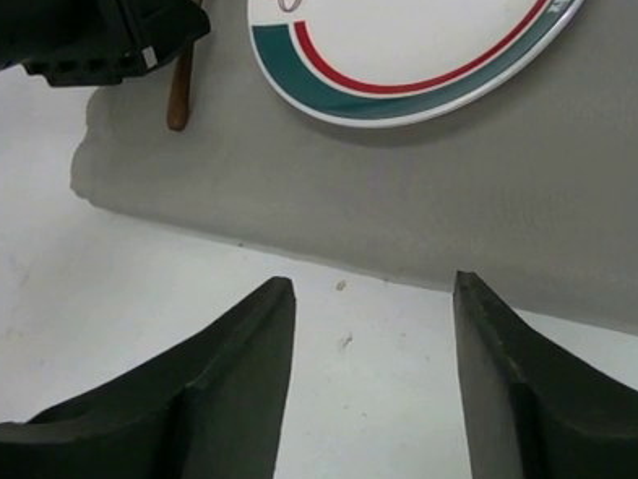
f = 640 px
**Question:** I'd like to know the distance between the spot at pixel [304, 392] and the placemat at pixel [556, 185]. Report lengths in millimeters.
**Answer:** ~150 millimeters

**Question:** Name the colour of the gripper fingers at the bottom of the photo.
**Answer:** Black or very dark grey

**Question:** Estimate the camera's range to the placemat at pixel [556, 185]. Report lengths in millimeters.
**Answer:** ~253 millimeters

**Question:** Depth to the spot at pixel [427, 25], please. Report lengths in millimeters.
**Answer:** ~304 millimeters

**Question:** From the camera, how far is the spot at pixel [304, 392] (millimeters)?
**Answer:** ~309 millimeters

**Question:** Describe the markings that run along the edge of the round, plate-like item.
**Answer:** A wide dark green band and a thinner red stripe curve along its edge.

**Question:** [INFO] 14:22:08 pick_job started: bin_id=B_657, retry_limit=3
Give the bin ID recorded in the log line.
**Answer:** B_657

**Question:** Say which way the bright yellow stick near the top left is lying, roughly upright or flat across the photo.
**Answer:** Roughly upright, but the stick is brown, not yellow

